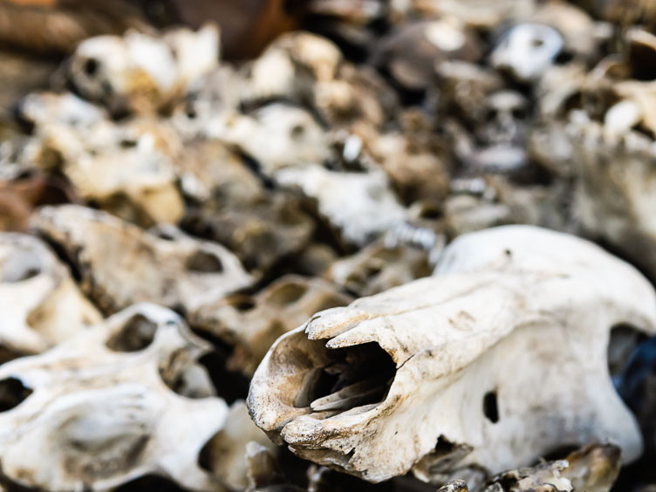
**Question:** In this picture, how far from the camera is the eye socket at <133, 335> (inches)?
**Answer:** 17.2

